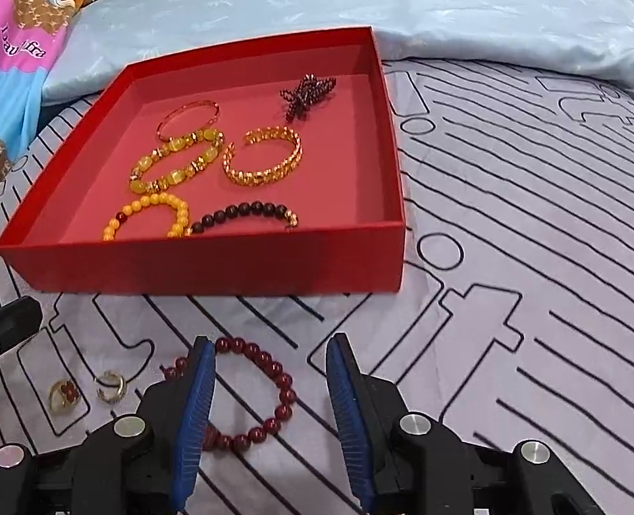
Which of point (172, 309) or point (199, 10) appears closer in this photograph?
point (172, 309)

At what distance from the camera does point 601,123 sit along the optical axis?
0.892 feet

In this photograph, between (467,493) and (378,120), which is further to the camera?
(378,120)

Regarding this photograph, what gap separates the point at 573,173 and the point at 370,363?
196 millimetres

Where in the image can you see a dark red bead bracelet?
(284,386)

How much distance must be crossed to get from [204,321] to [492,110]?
0.265m

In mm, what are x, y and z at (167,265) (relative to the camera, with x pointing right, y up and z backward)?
(-74, -4, -193)

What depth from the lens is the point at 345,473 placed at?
6.07 inches

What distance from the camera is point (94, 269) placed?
0.662 feet

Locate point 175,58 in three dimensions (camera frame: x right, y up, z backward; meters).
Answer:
(-0.129, 0.189, -0.336)

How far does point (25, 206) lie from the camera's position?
0.730ft

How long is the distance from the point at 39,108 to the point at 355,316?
47.2cm

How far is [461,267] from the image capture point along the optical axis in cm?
20.8

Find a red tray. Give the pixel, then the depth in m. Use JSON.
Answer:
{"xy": [202, 267], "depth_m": 0.192}

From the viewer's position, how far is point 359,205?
24.2 centimetres

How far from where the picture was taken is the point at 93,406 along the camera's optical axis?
7.18 inches

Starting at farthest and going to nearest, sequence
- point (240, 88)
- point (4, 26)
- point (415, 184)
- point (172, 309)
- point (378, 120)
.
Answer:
point (4, 26)
point (240, 88)
point (378, 120)
point (415, 184)
point (172, 309)

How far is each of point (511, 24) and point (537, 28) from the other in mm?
30

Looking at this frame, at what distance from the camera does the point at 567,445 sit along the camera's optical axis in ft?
0.468
